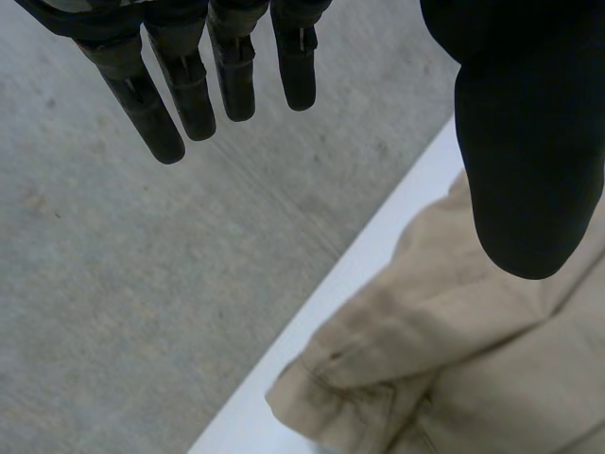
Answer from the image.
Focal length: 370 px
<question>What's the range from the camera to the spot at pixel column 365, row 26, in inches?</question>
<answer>Around 27.7 in.</answer>
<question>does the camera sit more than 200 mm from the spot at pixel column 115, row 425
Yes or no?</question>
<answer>Yes.</answer>
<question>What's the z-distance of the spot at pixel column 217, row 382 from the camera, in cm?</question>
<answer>Maybe 59.2 cm.</answer>
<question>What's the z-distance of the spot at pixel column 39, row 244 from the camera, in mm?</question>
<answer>Roughly 515 mm from the viewpoint.</answer>
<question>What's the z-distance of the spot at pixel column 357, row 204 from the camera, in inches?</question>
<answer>It's 27.0 in away.</answer>
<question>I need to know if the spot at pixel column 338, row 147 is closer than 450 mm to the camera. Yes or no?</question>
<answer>No.</answer>
